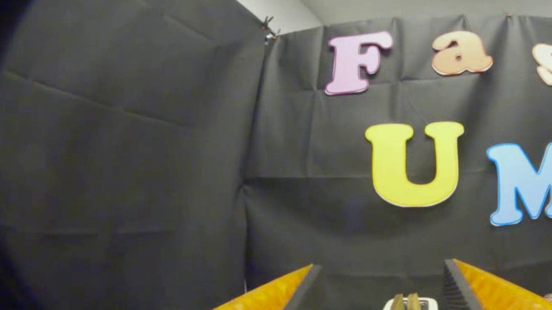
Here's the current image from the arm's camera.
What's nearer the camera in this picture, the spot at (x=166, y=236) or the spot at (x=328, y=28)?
The spot at (x=166, y=236).
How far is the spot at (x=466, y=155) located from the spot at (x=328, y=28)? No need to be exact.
Close to 65 cm.
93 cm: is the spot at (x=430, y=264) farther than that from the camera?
no
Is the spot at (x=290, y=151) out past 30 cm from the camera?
yes
